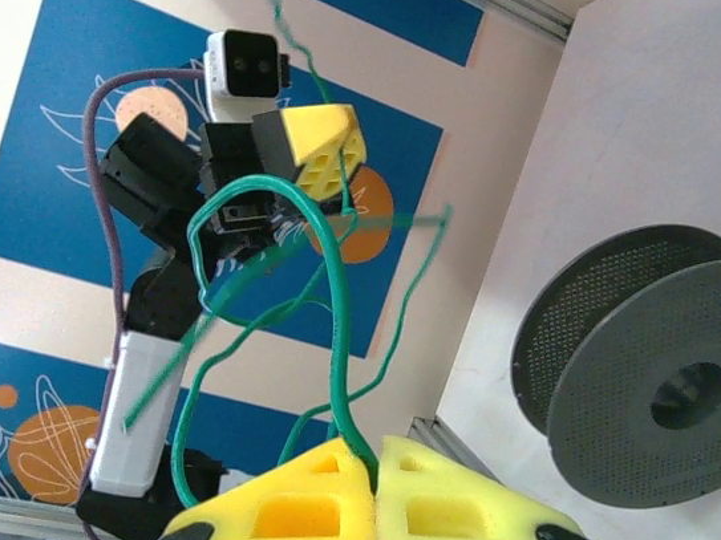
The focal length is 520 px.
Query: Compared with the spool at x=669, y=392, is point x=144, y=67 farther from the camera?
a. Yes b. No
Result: a
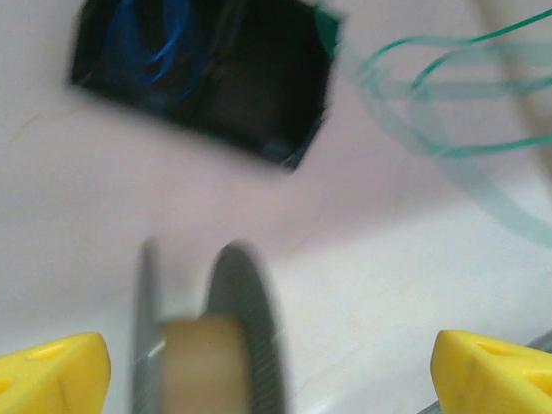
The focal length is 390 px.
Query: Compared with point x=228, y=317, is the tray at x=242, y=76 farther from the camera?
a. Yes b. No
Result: a
